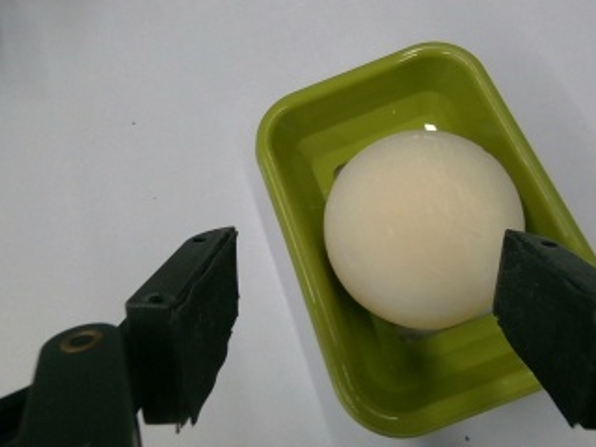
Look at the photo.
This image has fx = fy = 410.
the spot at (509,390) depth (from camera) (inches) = 5
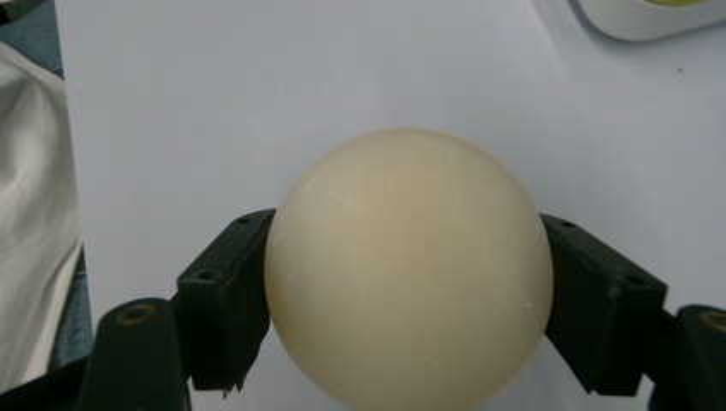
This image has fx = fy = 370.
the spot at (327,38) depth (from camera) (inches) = 7
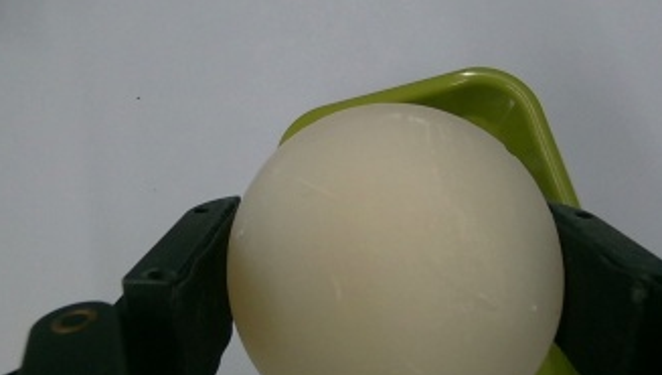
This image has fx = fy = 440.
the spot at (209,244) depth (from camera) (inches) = 3
